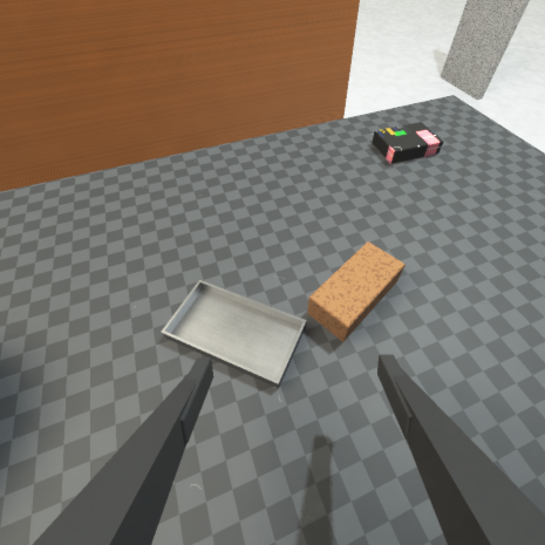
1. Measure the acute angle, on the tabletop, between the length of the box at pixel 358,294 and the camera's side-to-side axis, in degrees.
45°
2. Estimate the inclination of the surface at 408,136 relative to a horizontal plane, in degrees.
0°
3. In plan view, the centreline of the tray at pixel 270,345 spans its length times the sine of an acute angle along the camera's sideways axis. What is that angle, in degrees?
60°
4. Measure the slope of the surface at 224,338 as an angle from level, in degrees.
0°
